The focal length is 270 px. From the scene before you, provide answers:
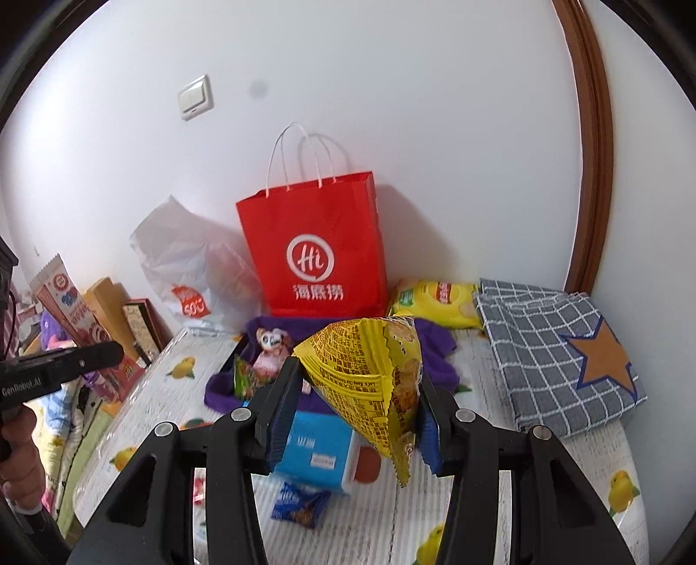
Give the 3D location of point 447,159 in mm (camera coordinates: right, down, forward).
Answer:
(170, -248, 420)

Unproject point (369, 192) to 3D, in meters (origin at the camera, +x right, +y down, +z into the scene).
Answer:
(0.024, -0.153, 0.375)

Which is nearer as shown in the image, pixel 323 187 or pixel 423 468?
pixel 423 468

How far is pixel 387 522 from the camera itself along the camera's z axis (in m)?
0.213

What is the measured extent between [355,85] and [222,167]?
0.319m

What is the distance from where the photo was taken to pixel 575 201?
39.9 cm

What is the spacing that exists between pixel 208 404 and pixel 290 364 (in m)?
0.370

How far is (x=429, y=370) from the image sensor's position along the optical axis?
1.134ft

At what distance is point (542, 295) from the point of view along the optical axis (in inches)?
17.99

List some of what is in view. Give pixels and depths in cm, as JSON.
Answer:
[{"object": "red paper bag", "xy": [317, 253], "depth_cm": 42.5}, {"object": "blue box", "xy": [313, 451], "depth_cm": 25.0}, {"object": "yellow snack bag", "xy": [370, 379], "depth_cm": 8.4}]

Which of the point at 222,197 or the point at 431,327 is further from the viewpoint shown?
the point at 222,197

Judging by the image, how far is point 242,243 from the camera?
0.569 meters

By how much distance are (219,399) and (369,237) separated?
0.335m

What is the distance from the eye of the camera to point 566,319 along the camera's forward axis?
0.389 m

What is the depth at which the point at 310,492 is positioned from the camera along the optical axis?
0.809 feet

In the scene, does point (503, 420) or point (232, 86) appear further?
point (232, 86)

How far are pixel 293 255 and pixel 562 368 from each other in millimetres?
478

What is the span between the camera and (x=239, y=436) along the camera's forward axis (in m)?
0.067
